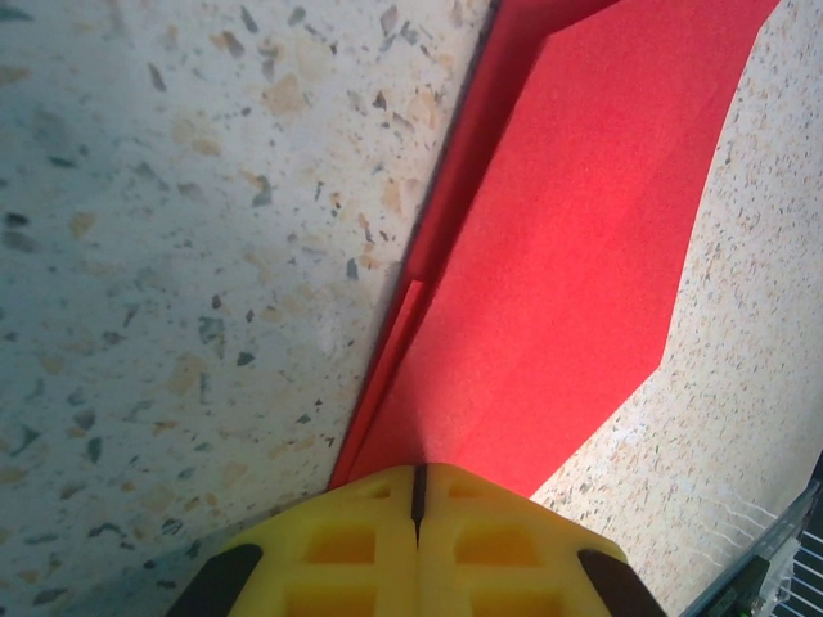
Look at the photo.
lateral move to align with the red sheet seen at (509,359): right: 2 cm
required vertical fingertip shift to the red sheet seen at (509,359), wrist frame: up: 2 cm
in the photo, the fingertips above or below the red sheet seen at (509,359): below
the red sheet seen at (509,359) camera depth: 10 cm
